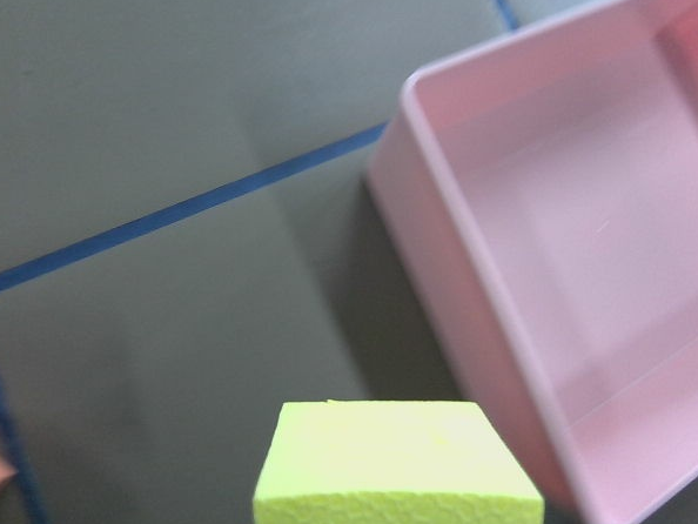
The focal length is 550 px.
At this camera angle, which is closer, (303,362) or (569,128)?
(303,362)

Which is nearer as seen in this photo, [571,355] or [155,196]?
[155,196]

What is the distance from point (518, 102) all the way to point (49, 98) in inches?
11.78

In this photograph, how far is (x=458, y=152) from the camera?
36.6cm

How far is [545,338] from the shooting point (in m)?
0.361

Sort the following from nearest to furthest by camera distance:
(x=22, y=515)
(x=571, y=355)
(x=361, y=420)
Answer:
(x=361, y=420), (x=22, y=515), (x=571, y=355)

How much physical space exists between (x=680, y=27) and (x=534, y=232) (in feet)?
0.679

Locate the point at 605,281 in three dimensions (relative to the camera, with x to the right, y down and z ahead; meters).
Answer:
(0.177, 0.013, 0.378)

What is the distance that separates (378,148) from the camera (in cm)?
33.5

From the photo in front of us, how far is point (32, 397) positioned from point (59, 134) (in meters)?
0.146

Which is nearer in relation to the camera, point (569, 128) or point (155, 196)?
point (155, 196)

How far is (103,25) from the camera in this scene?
12.83 inches

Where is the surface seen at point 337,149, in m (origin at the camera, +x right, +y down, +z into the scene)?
(-0.007, -0.072, 0.348)

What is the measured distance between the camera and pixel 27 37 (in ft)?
1.032

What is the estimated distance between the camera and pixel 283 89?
346mm

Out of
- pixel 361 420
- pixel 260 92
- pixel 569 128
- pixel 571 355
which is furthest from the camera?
pixel 569 128

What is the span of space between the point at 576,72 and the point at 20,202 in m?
0.375

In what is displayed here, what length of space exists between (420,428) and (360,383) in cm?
21.1

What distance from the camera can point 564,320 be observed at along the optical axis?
0.367 metres

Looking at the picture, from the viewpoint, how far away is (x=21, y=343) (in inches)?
11.43

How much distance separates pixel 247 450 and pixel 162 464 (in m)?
0.046

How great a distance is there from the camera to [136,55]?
12.90 inches

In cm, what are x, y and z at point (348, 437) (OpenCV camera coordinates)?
(0.0, 3.8, 11.7)
